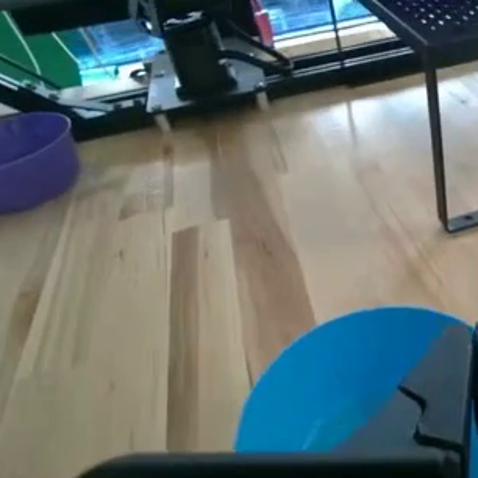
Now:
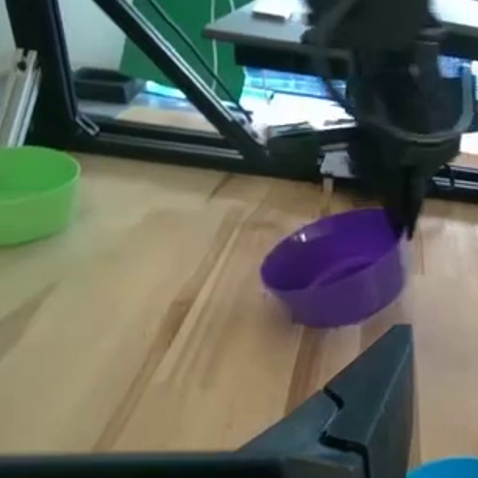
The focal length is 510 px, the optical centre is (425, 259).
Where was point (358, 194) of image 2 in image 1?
[202, 121]
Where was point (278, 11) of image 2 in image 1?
out of view
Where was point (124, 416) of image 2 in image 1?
out of view
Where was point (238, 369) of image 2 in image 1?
[109, 332]
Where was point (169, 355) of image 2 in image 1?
[28, 348]
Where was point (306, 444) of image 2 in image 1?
on the gripper
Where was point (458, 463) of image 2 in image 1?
[338, 323]
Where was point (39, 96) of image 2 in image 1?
out of view
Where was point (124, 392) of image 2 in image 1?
out of view
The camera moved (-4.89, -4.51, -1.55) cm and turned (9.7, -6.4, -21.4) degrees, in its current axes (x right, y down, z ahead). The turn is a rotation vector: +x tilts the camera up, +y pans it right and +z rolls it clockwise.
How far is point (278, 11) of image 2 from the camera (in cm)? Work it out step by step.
Match in image 1: out of view, so can't triangulate
Depth ≈ 120.8 cm
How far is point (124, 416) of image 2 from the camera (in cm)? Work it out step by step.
Match in image 1: out of view, so can't triangulate
Depth ≈ 30.3 cm
